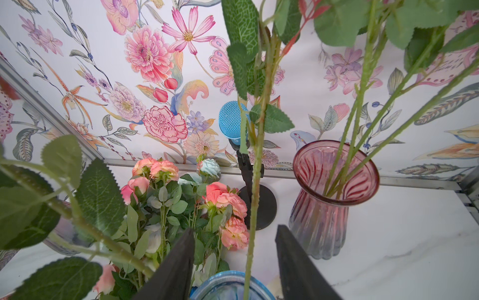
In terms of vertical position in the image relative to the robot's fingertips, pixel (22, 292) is further down.
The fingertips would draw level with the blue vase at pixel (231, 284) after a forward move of 25 mm.
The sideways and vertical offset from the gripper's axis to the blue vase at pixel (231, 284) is 3 mm to the left and 95 mm down.
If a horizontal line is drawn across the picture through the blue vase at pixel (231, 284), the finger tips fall above it.
